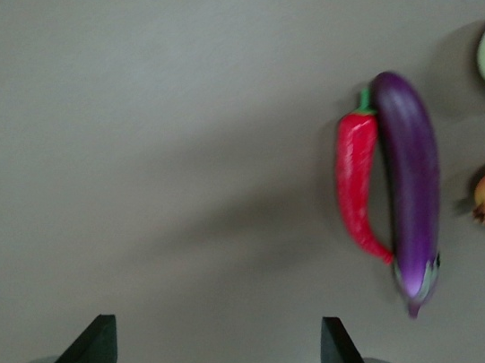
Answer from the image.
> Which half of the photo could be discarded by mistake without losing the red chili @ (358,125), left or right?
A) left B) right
A)
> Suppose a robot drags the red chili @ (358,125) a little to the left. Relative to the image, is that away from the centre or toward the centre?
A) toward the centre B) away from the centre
A)
